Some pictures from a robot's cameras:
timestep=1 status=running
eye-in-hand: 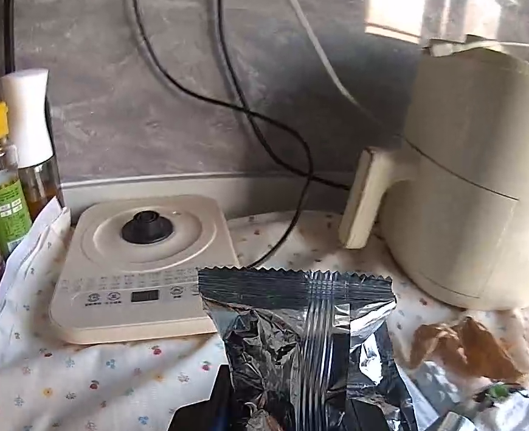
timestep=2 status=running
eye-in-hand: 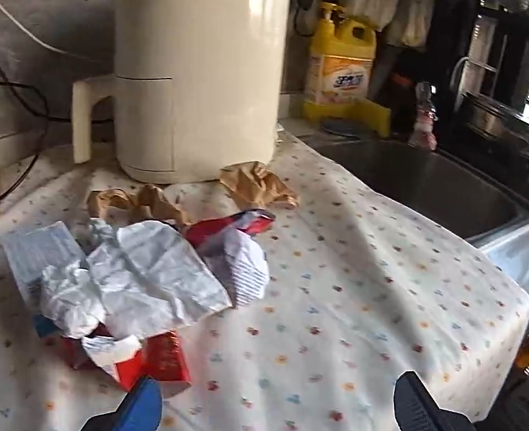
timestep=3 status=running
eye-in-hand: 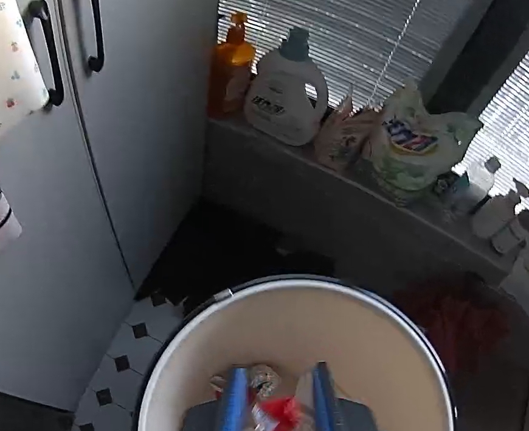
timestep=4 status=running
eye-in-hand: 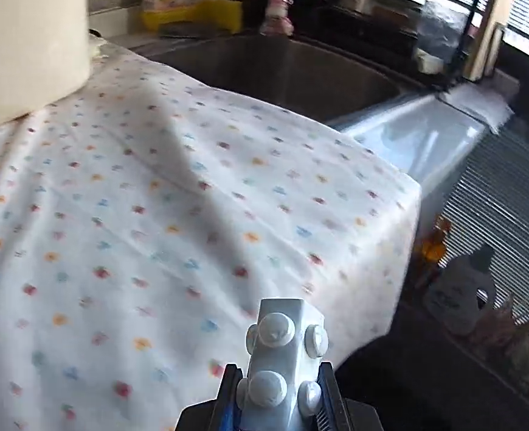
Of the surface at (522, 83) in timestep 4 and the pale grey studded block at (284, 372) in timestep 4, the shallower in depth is the pale grey studded block at (284, 372) in timestep 4.
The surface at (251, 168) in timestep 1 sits 19in from the camera.
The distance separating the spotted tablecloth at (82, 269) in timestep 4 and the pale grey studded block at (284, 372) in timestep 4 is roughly 6in.
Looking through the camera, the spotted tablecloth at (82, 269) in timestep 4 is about 8in away.
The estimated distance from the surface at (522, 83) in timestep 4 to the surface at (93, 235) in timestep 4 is 30in.
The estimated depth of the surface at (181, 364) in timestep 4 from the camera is 6in.
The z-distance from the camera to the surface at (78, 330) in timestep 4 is 7in.
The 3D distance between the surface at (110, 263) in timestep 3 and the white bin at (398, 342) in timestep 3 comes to 21in.
